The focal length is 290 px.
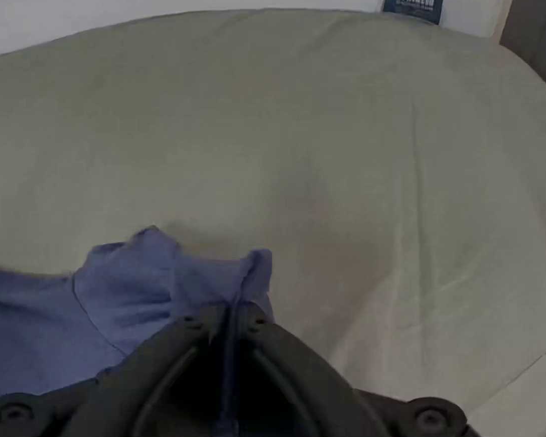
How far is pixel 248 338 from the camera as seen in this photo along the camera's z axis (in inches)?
3.37

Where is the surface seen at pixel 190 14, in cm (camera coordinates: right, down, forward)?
(-18.0, -47.2, 52.7)

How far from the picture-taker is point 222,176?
274 millimetres

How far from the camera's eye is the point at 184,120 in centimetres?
31.7

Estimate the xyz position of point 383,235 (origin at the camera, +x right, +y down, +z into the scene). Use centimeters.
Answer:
(9.8, 1.7, 24.2)

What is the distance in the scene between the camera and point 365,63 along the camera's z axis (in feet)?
1.279

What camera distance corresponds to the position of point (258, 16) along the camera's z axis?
1.648 ft

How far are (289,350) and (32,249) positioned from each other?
0.941 feet

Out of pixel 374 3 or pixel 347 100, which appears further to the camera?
pixel 374 3

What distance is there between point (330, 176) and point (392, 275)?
0.361ft

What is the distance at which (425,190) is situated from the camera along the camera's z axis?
265 millimetres

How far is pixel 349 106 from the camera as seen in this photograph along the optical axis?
13.04 inches

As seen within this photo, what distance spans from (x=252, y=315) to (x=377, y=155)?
24.4 centimetres

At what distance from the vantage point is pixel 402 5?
56.5cm

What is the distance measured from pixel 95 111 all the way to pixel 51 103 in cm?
12.1

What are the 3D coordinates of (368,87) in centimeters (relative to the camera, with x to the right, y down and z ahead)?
(13.8, -17.6, 35.5)

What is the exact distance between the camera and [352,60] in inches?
15.55

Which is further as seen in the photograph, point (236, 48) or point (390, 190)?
point (236, 48)

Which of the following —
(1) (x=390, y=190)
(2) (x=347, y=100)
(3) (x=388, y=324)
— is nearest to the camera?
(3) (x=388, y=324)

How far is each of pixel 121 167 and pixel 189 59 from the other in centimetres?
23.9

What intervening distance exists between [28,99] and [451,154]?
68.4cm

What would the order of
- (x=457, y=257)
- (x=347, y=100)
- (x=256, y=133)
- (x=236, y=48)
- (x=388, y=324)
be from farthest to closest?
(x=236, y=48) → (x=347, y=100) → (x=256, y=133) → (x=457, y=257) → (x=388, y=324)

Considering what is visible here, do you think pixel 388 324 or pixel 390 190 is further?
pixel 390 190
